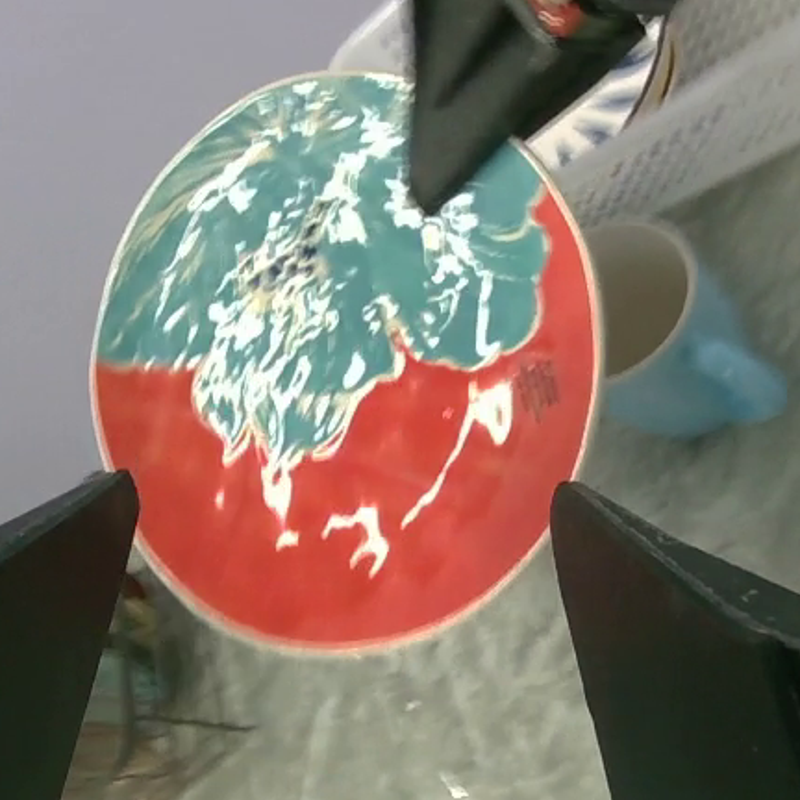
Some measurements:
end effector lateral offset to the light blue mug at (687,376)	Right by 13.8 centimetres.
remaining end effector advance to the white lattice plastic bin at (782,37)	22.6 centimetres.
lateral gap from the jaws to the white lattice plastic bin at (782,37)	Right by 17.3 centimetres.
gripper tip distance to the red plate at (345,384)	12.9 centimetres.
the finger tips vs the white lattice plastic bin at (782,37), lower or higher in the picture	Lower.
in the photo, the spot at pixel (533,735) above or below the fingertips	Below.
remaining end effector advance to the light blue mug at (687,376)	12.4 centimetres.
